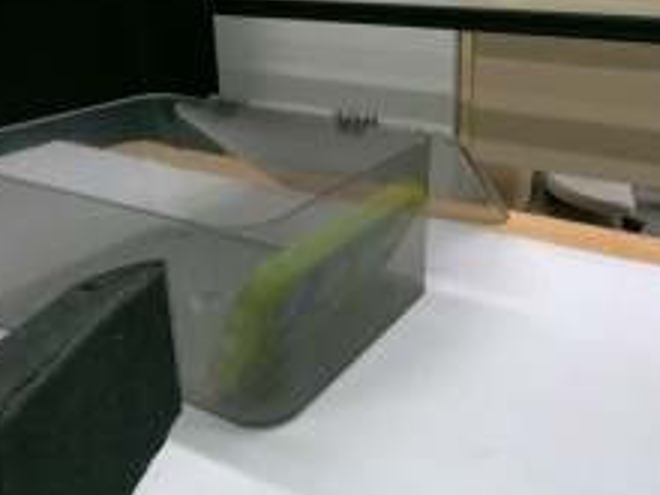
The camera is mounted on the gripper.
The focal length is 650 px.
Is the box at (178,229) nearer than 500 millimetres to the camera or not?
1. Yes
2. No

1

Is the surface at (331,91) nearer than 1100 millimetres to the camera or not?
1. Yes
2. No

2

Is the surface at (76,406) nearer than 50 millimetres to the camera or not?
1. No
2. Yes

1

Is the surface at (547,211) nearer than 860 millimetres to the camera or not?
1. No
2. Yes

1

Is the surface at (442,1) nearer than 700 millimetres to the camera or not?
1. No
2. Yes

1

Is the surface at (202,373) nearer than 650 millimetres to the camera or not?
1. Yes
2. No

1

